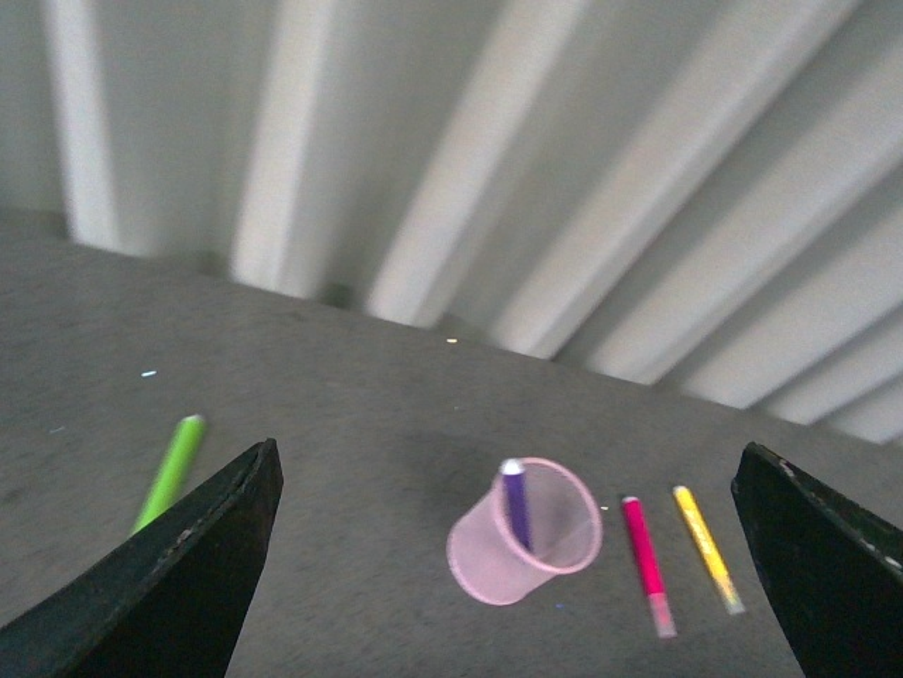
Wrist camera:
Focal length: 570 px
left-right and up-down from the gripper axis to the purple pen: right: 3.6 cm, down: 20.9 cm
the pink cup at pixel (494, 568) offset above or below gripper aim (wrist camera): down: 27.9 cm
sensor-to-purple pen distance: 40.4 cm
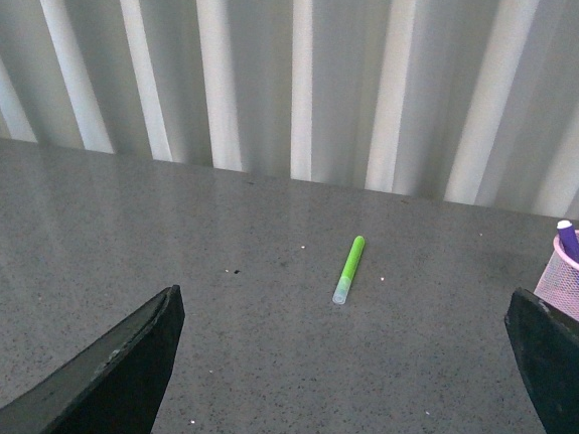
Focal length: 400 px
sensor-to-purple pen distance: 43.8 cm
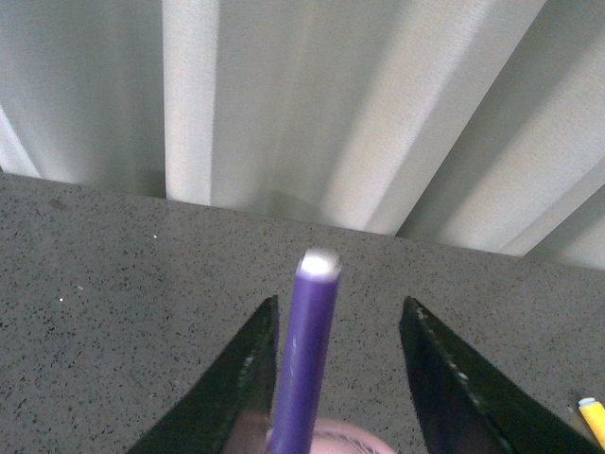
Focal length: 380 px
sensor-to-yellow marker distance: 30.0 cm
